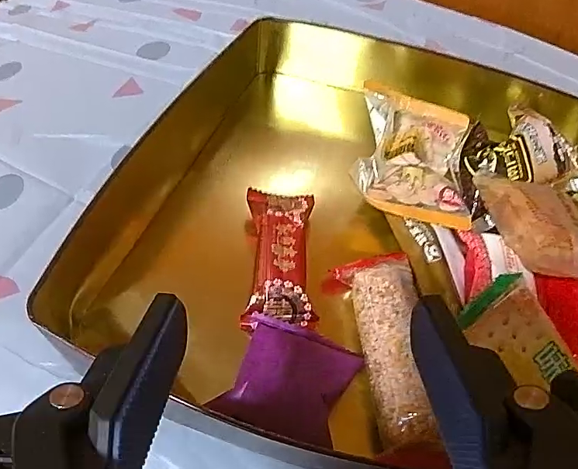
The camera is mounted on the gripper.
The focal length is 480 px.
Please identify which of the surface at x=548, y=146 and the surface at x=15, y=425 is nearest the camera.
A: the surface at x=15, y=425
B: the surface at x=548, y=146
A

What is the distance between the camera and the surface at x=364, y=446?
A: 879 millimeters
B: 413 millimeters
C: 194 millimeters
C

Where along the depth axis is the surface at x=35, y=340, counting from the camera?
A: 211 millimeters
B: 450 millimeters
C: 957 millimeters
A

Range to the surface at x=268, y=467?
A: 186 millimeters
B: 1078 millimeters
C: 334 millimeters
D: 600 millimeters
A

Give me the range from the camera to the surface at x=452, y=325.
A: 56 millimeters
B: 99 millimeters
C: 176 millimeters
B

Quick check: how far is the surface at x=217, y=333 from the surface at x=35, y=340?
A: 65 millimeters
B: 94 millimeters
B

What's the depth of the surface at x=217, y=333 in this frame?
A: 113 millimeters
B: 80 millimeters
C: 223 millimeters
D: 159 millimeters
C

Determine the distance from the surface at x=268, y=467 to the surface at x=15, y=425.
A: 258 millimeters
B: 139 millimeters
B

